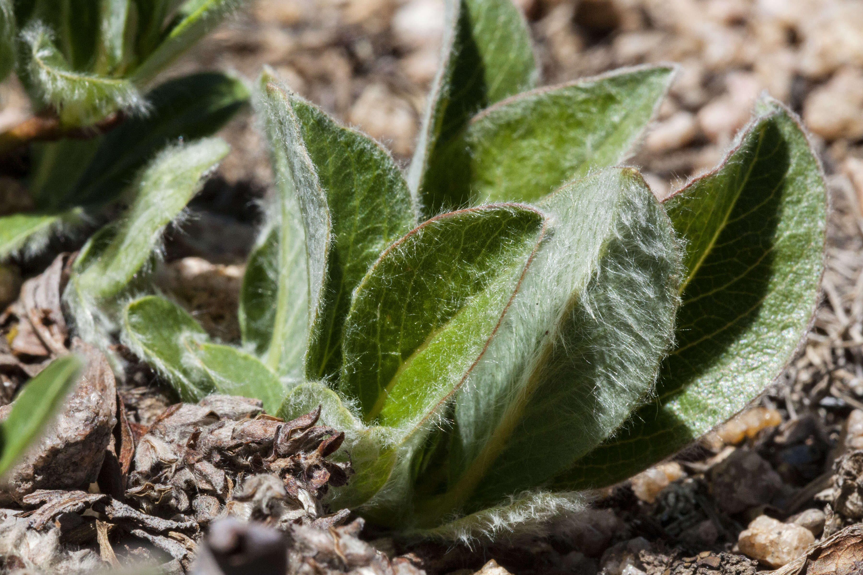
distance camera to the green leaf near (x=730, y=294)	12.6 centimetres.
